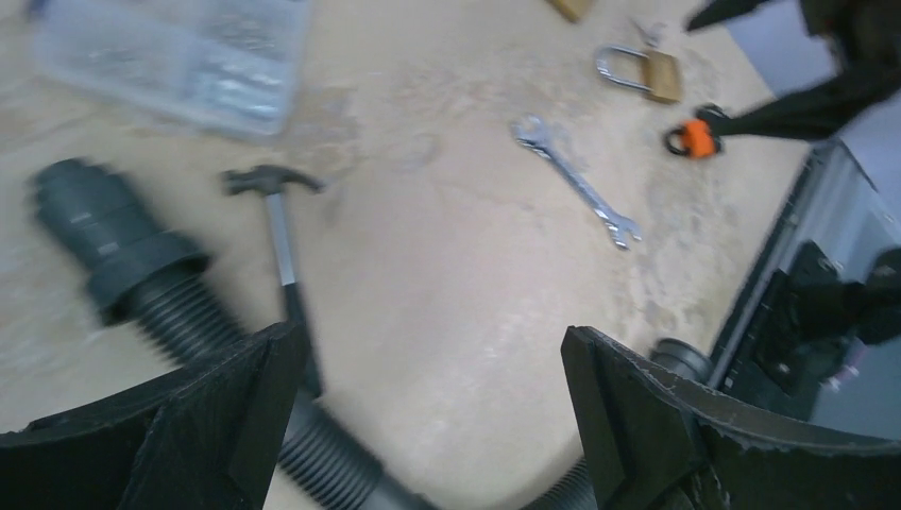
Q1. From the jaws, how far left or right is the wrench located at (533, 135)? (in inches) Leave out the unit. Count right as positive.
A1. +3.2

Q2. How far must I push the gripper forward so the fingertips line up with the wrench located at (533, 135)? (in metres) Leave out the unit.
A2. 0.302

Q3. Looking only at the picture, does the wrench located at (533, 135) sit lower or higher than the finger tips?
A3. higher

